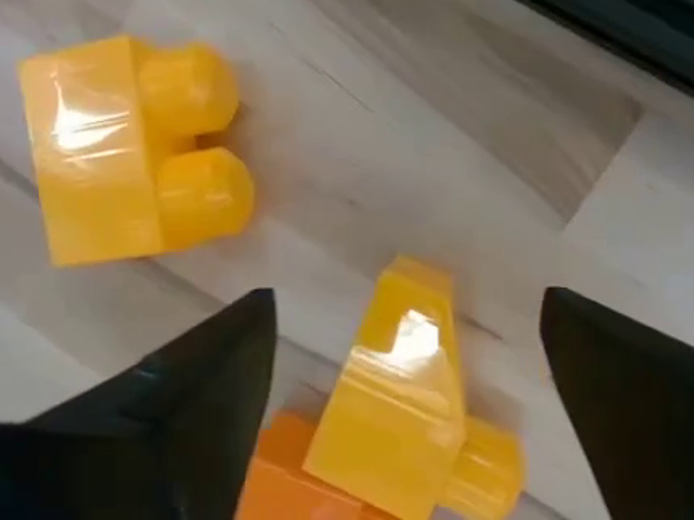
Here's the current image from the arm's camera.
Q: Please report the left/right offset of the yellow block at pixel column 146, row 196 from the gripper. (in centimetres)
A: left: 7.6 cm
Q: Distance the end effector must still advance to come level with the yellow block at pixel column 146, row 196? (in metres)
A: 0.048 m
